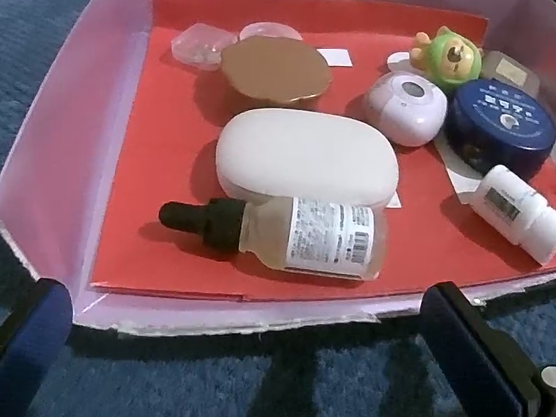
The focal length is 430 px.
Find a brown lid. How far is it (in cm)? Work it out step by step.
Location: (275, 72)
Edges: (221, 71), (329, 71)
Size in the image = 329 - 221 = 108 px
True size ≈ 5.9 cm
Distance from the camera = focal length * true size / size in the image = 430 * 5.9 / 108 = 23.5 cm
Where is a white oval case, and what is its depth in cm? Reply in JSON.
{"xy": [306, 156], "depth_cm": 17.4}
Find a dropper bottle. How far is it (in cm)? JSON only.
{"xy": [282, 230], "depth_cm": 14.4}
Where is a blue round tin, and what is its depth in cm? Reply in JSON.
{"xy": [500, 129], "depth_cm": 19.0}
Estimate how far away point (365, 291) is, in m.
0.156
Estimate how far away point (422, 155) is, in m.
0.215
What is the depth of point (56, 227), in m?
0.136
